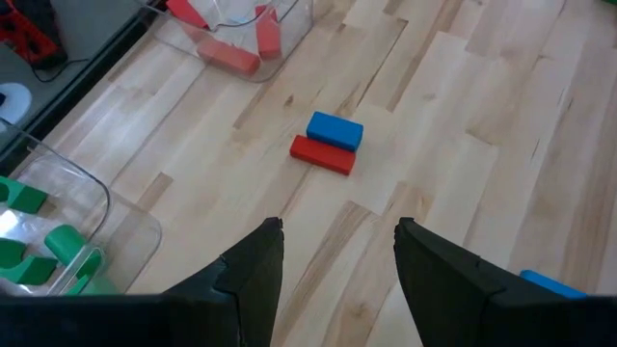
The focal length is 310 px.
Operator: Suppose the blue block near (331,129) got nudged directly away from the green block near (24,199). Would it move to the left or right in the image?
Robot: Right
Operator: Pushing the red block near (311,150) over toward the green block near (24,199): right or left, camera view?
Robot: Left
